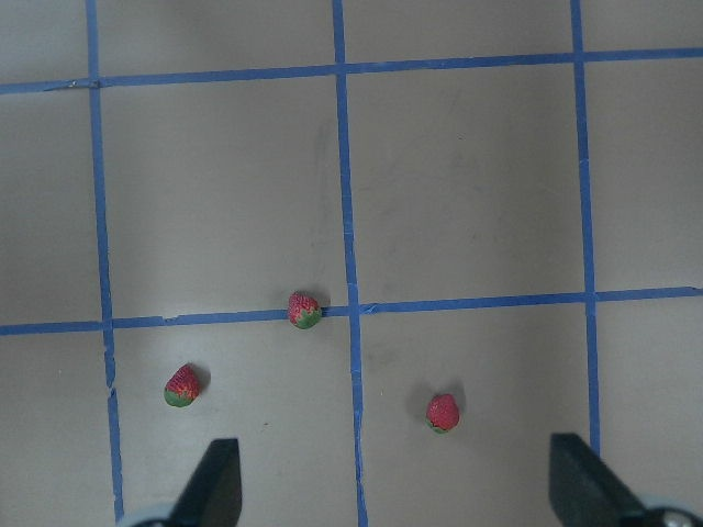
Operator: I need the actual distance from the surface at (576,69) to the surface at (294,451), not the on-screen one.
Robot: about 469 millimeters
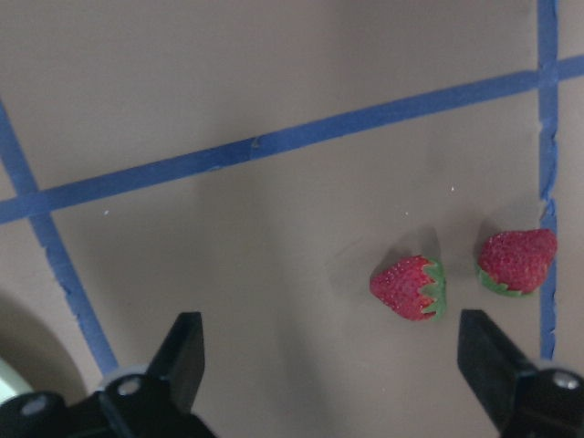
Operator: I need the actual distance from the surface at (171,374) to the surface at (452,297), not the on-screen one.
Robot: about 168 millimeters
